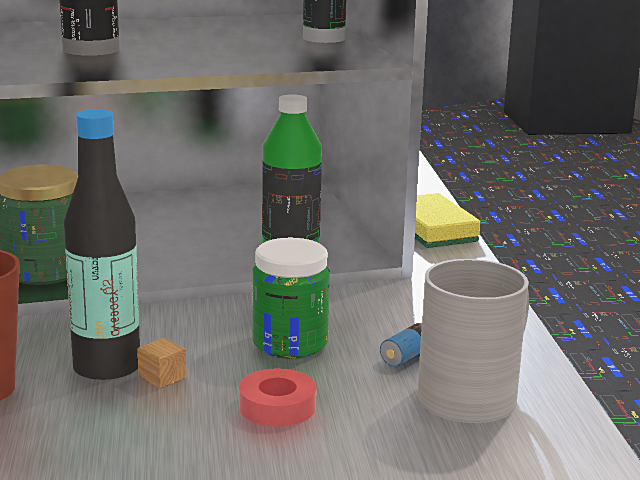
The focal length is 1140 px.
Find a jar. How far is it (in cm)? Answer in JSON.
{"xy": [290, 298], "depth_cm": 101.3}
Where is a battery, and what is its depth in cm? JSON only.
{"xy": [402, 346], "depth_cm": 102.2}
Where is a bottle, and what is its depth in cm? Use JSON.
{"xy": [101, 258], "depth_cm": 95.6}
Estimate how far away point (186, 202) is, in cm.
139.9
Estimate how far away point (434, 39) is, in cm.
451.0
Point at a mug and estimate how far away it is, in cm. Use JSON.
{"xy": [472, 339], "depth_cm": 91.4}
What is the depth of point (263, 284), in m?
1.02
